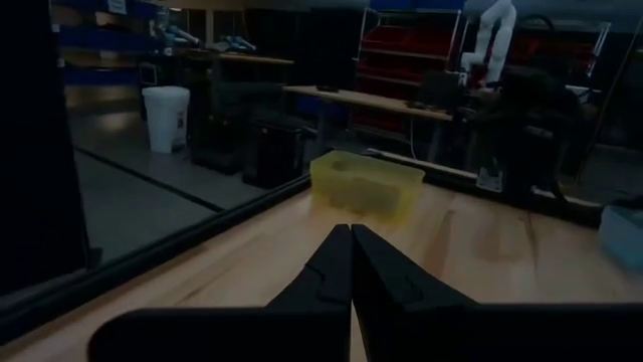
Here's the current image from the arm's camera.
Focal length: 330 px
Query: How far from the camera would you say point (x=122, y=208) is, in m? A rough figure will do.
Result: 2.10 meters.
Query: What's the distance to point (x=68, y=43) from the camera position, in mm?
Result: 3463 millimeters.
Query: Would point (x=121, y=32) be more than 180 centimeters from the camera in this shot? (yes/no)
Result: Yes.
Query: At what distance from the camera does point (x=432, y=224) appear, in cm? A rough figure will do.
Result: 55 centimeters.
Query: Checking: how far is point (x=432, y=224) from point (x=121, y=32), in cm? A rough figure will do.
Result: 435 centimeters.
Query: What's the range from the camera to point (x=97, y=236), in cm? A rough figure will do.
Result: 178 centimeters.
